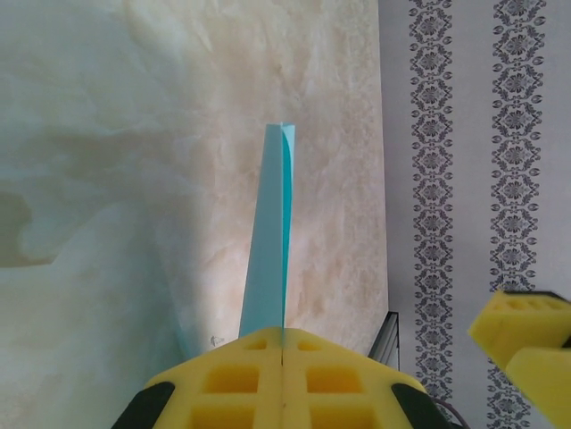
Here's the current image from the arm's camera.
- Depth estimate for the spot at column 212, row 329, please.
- The camera sees the spot at column 212, row 329 at a depth of 19.5cm.
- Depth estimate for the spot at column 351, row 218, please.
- The camera sees the spot at column 351, row 218 at a depth of 43.1cm.
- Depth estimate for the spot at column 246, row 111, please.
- The camera sees the spot at column 246, row 111 at a depth of 22.4cm.
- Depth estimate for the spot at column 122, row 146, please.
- The camera sees the spot at column 122, row 146 at a depth of 14.2cm.
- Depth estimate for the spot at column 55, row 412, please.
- The camera sees the spot at column 55, row 412 at a depth of 11.9cm.
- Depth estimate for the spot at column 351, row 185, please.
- The camera sees the spot at column 351, row 185 at a depth of 43.0cm.
